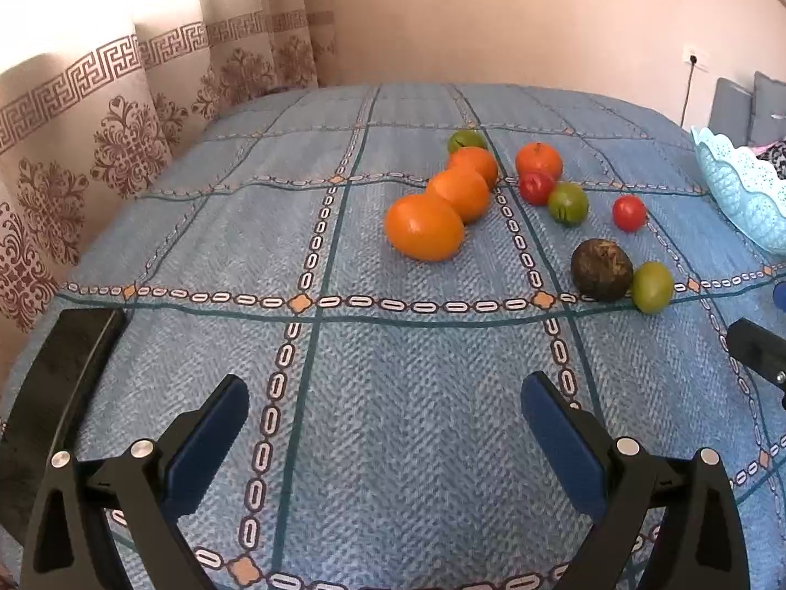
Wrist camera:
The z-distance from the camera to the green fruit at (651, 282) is 14.0 cm.
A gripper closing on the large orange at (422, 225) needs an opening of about 4.3 cm.
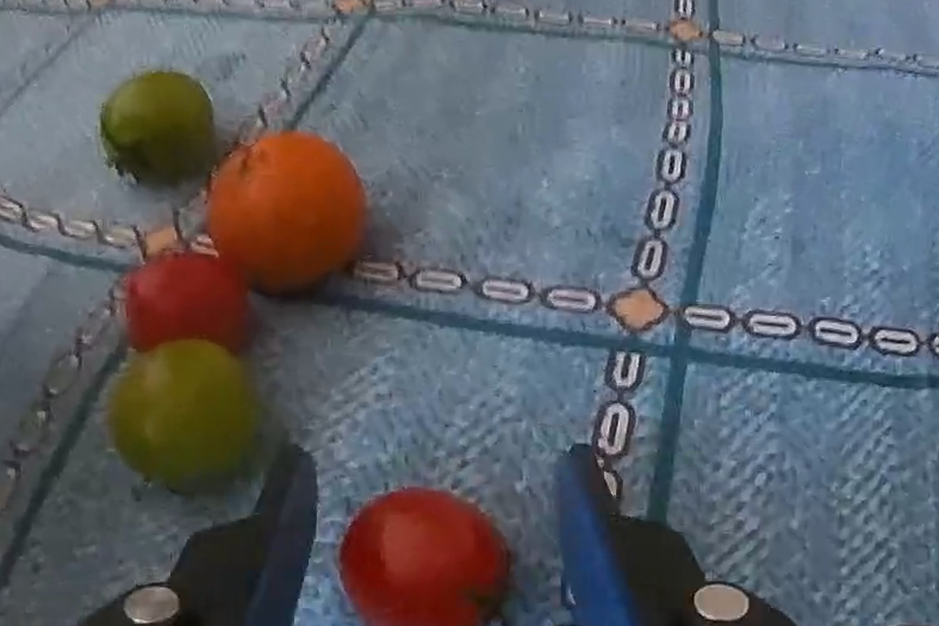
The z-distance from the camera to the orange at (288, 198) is 16.1 cm.
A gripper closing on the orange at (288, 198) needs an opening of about 3.7 cm.
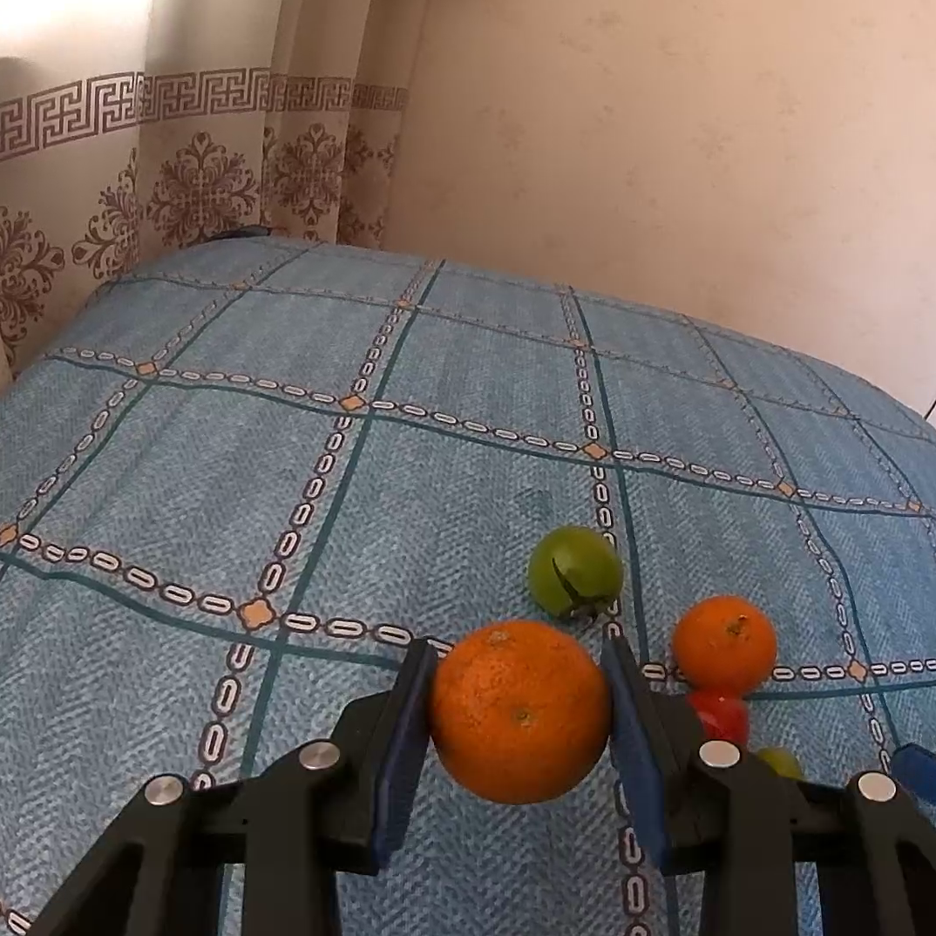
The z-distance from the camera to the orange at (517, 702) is 9.8 cm.
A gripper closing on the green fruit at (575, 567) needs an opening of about 3.4 cm.
